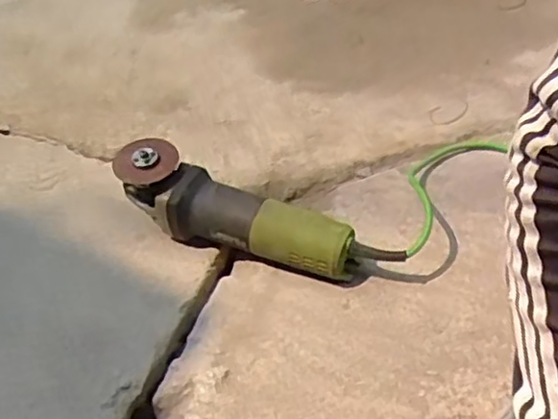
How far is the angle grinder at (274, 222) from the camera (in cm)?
71.2
